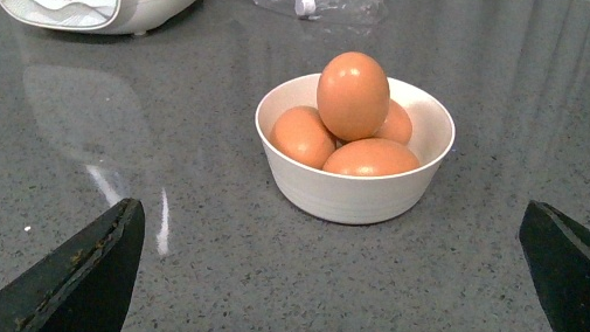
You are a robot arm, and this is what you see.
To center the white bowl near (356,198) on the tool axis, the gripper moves 2.8 cm right and 9.0 cm down.
